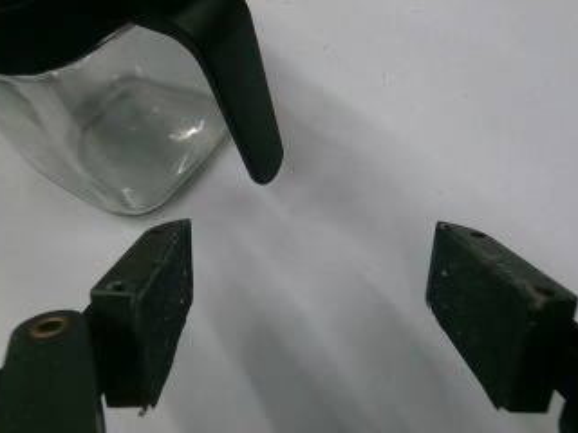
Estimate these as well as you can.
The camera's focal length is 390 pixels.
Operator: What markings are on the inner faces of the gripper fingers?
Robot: Small pale specks
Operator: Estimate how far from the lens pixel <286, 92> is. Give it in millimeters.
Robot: 171 mm.
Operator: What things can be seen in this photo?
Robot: A clear glass container with a black handle, two dark gripper fingers and a white surface.
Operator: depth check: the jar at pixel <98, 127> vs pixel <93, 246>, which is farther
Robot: The jar at pixel <98, 127>.
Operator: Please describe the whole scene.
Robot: A clear glass container with a black top and a black handle sits on a plain white surface, partly cut off at the upper left. Two dark gripper fingers reach in from the lower left and right edges, with nothing held between them. Soft shadows fall across the surface.
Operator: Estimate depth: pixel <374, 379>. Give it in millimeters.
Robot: 111 mm.
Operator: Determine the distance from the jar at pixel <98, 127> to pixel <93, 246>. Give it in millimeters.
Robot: 60 mm.
